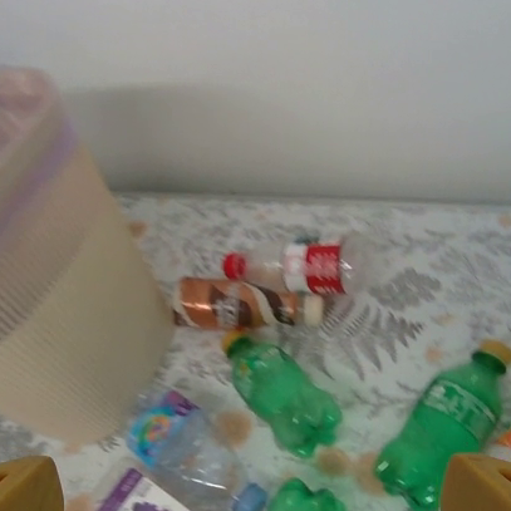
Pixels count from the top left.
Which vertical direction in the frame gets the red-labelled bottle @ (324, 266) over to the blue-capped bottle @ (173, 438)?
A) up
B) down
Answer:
B)
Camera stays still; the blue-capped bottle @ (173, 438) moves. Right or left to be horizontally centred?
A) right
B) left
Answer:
A)
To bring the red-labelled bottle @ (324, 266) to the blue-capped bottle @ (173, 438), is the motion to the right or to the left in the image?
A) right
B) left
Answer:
B)
